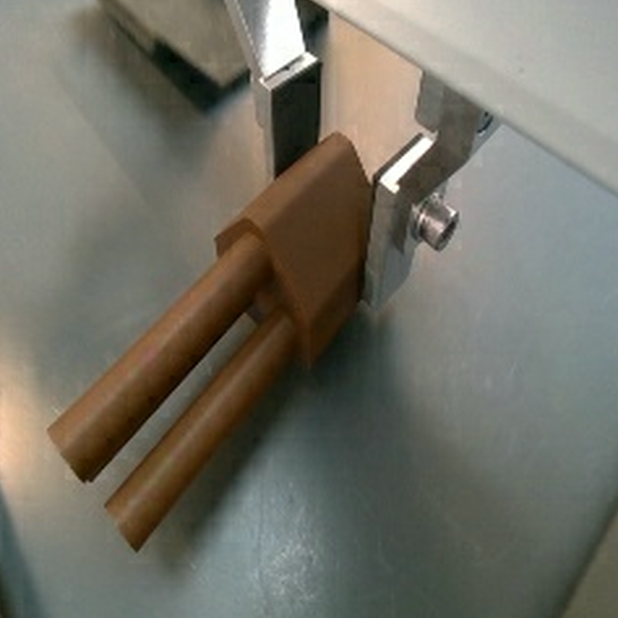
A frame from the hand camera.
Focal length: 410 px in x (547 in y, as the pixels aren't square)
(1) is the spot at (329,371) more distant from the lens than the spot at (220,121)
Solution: no
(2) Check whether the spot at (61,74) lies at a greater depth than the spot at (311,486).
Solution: yes
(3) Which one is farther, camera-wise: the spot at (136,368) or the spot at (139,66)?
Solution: spot at (139,66)
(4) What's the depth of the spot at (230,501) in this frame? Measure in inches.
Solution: 5.0
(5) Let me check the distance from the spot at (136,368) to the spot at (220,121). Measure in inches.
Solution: 5.1
